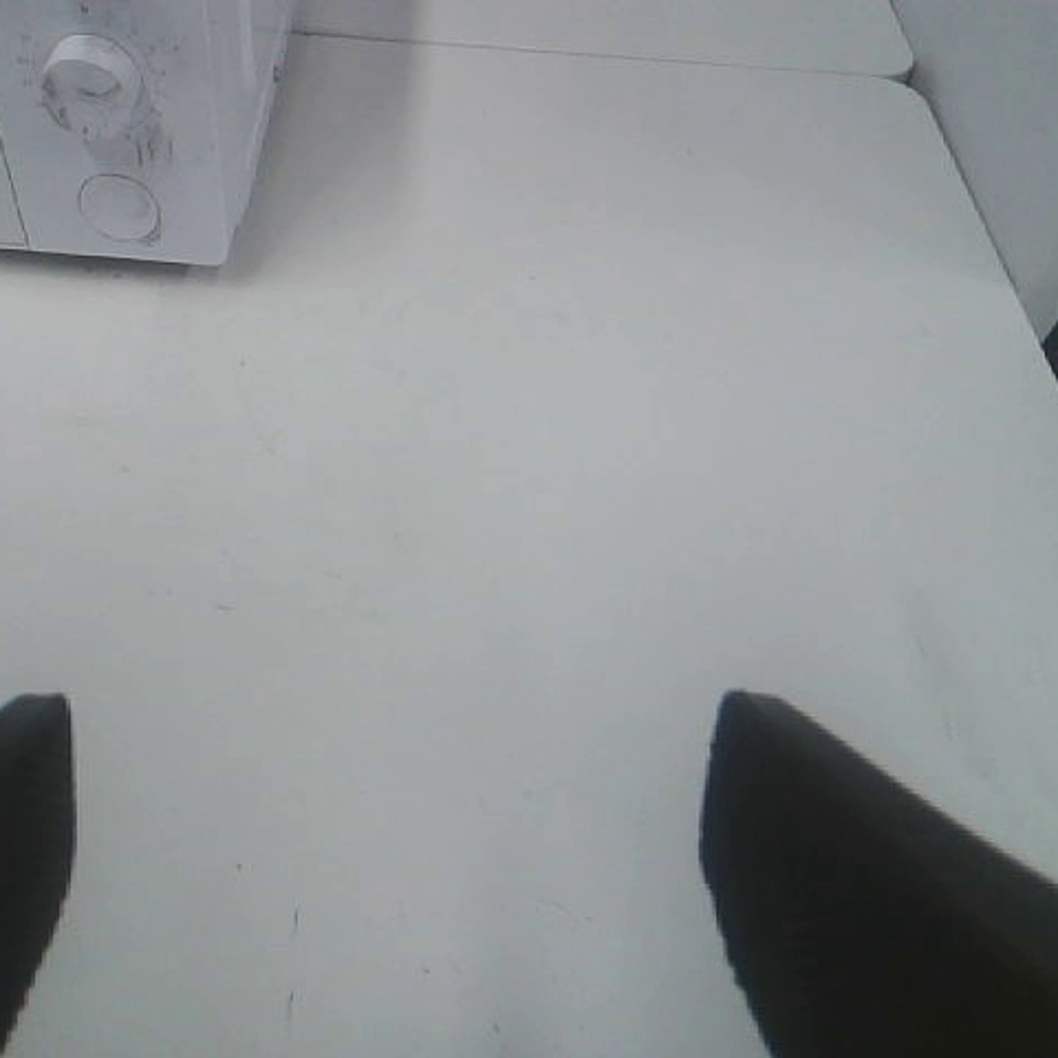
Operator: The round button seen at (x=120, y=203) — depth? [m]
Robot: 0.492 m
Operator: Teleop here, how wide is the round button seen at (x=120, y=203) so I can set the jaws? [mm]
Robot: 36 mm
